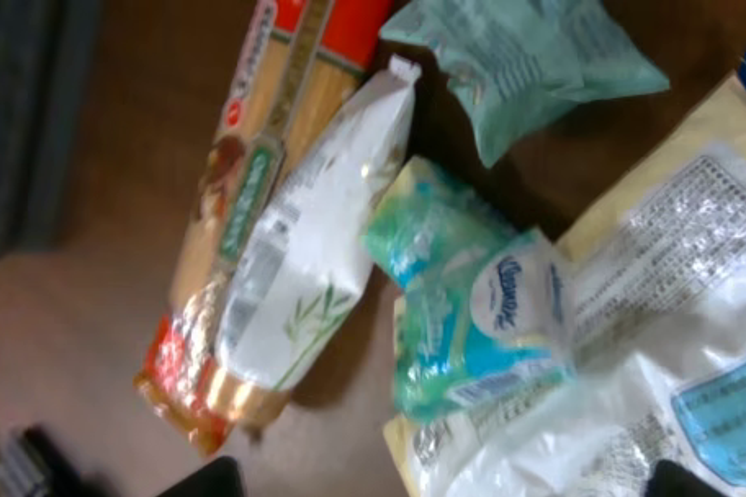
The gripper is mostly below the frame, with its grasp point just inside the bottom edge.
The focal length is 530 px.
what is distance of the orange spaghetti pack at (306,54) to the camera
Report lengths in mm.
It's about 277 mm away.
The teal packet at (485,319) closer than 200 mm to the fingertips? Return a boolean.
true
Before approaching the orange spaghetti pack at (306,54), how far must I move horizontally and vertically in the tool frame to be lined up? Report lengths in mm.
You'd move 72 mm left and 70 mm up.
